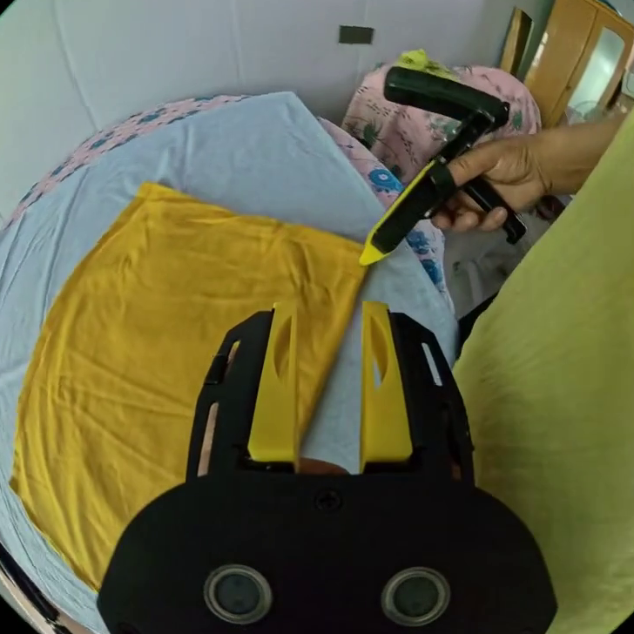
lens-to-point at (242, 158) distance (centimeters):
35.9
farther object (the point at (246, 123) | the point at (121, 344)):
point at (246, 123)
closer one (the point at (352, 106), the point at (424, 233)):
point at (424, 233)
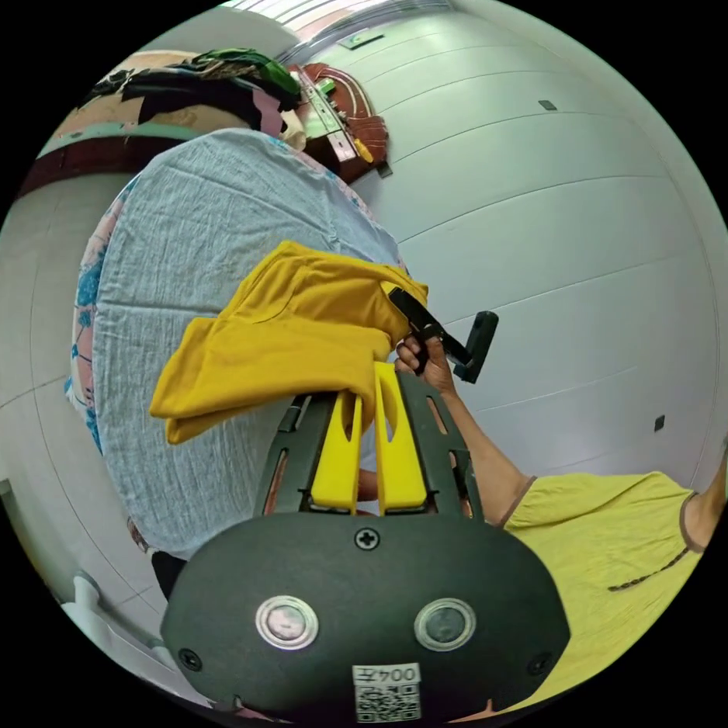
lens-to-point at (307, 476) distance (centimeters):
6.5
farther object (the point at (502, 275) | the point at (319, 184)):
point at (502, 275)
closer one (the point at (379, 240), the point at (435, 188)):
point at (379, 240)
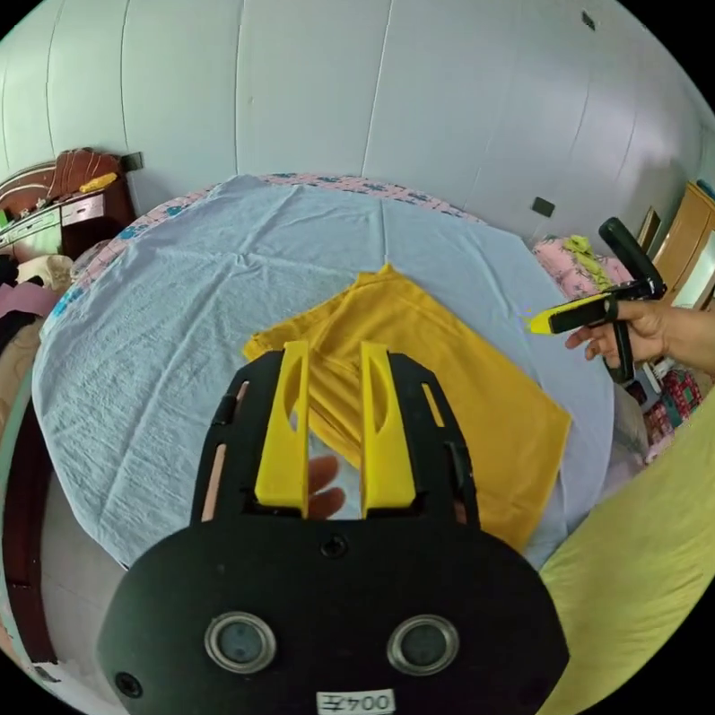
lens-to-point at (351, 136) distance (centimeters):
83.2
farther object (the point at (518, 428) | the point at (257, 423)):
point at (518, 428)
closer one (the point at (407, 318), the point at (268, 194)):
point at (407, 318)
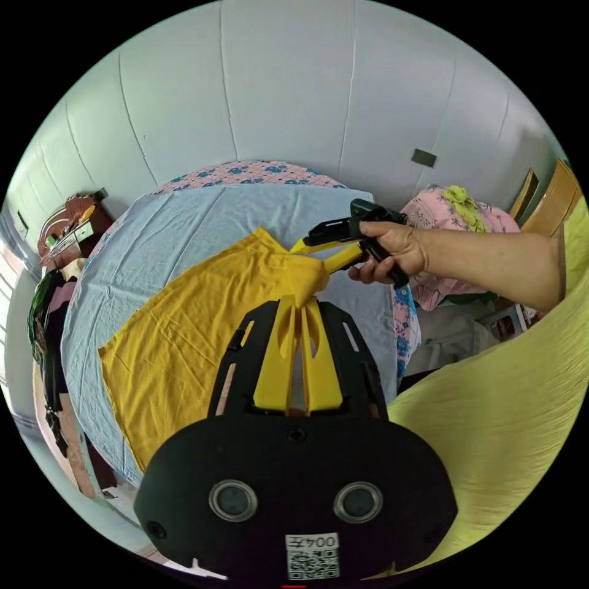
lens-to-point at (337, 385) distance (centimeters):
6.7
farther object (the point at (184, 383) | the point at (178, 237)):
point at (178, 237)
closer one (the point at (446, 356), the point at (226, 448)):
point at (226, 448)
